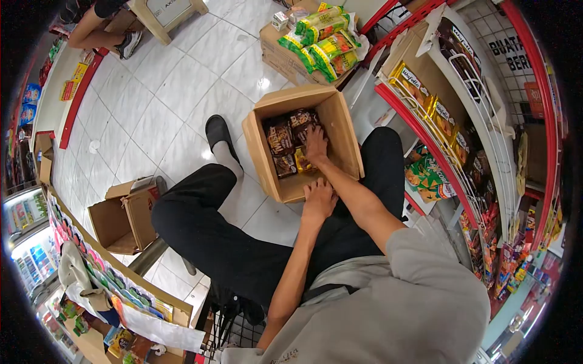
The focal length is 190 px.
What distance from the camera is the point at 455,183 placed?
1.580 feet

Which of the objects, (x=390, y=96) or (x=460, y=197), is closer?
(x=390, y=96)

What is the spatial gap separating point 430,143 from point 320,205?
38.9cm

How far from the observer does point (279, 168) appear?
0.854 meters

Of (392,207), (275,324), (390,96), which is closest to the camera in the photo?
(275,324)

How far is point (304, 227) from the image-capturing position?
43.2 centimetres

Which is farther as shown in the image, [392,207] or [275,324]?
[392,207]

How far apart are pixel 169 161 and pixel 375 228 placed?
1.026m

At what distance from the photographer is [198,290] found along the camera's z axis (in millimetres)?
1059

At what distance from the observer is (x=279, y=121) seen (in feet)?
2.380

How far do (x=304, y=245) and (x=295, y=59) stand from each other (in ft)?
2.070

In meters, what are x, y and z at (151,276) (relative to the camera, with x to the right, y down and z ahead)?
(-1.073, 0.744, 1.004)

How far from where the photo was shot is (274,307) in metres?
0.384

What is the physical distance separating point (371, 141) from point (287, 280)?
50.6 centimetres

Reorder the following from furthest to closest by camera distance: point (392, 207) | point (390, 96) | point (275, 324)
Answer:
point (392, 207), point (390, 96), point (275, 324)

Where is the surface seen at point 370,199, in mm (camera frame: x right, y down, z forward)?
(180, 41, 390)

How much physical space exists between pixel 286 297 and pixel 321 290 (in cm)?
9.0

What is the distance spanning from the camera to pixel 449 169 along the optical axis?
0.461 metres

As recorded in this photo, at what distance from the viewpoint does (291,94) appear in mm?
491

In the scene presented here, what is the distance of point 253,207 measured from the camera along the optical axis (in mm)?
968

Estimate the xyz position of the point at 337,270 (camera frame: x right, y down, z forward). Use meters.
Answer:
(0.129, 0.241, 0.450)

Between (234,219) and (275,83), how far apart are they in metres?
0.751
